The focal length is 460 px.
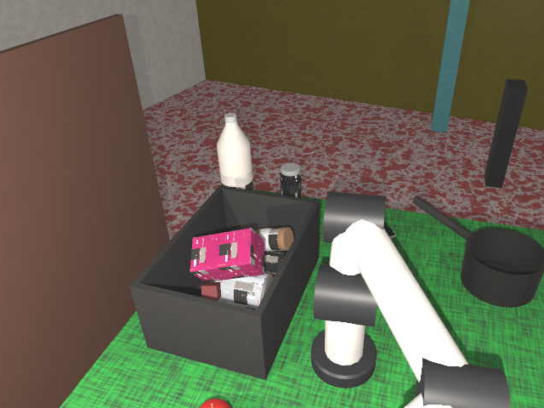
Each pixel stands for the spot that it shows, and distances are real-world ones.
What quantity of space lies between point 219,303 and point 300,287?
0.264 m

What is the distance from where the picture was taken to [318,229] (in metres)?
1.105

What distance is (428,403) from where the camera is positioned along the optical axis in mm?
574

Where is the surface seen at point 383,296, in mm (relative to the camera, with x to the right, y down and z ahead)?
(173, 143, 701)

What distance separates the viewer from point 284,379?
86.8 centimetres

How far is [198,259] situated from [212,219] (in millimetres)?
247

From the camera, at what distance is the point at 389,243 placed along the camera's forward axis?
0.757 meters

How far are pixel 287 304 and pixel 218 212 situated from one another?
0.324 meters

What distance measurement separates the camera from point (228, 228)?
1.206m

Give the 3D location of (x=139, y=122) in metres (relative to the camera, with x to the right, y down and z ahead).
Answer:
(-0.412, -0.254, 1.453)

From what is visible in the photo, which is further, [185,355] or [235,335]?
[185,355]

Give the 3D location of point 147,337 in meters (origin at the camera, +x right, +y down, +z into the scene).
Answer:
(-0.249, 0.268, 0.932)

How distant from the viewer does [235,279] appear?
36.44 inches

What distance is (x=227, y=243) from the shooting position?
0.874 m

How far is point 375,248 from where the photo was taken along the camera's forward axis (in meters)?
0.745

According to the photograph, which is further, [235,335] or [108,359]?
[108,359]

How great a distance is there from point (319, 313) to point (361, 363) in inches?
6.33

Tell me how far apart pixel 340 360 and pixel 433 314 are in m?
0.243

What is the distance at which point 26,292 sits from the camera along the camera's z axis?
112.3 cm

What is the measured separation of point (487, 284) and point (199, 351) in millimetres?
626
